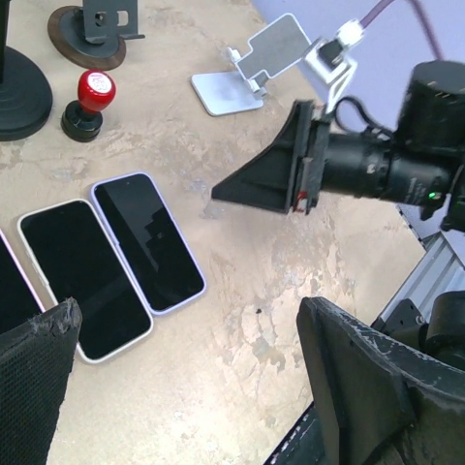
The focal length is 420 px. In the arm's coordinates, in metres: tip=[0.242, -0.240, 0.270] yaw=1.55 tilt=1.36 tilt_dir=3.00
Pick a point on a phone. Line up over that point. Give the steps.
Phone: pixel (75, 256)
Going straight down, the gripper lands at: (56, 394)
Offset right in the picture: about -0.007 m (measured in the arm's xy plane; from this camera angle, the point appears right of the landing spot)
Offset up in the picture: about 0.119 m
Picture right, in the arm's axes = (cos(yaw), sin(yaw)) = (cos(1.55), sin(1.55)) = (0.021, 1.000)
Picture up, in the arm's axes = (-sin(yaw), cos(yaw)) = (-1.000, 0.021)
Move = offset right * picture right + offset up * picture up = -0.007 * (0.021, 1.000) + 0.119 * (-1.000, 0.021) = (-0.119, -0.005) m
Target = tip + move = (0.242, -0.240) + (-0.119, -0.005) = (0.123, -0.245) m
Distance to move = sqrt((-0.119)^2 + (-0.005)^2) = 0.119 m
Already lined up (within 0.02 m)? 0.119 >= 0.02, so no
